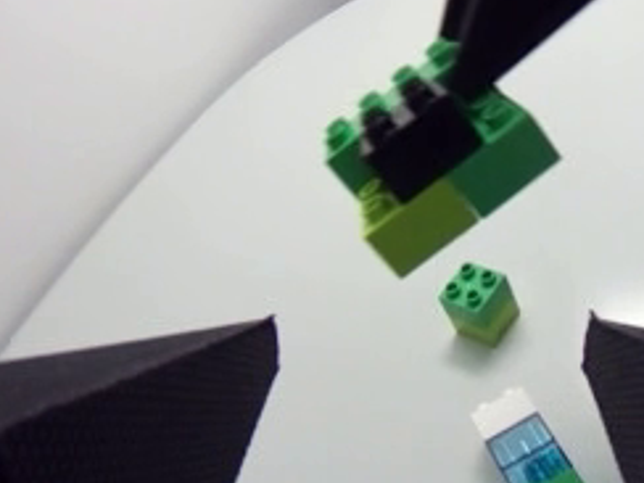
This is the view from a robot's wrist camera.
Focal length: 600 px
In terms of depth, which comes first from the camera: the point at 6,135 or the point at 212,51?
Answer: That would be the point at 6,135.
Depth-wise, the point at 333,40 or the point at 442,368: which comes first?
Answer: the point at 442,368
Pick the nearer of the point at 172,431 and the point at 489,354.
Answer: The point at 172,431 sits closer.
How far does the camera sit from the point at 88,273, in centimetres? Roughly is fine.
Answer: I'd say 68 cm.
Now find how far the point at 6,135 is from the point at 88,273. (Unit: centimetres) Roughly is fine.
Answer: About 20 cm.
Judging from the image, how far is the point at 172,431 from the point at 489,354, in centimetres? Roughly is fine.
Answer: That's roughly 31 cm.
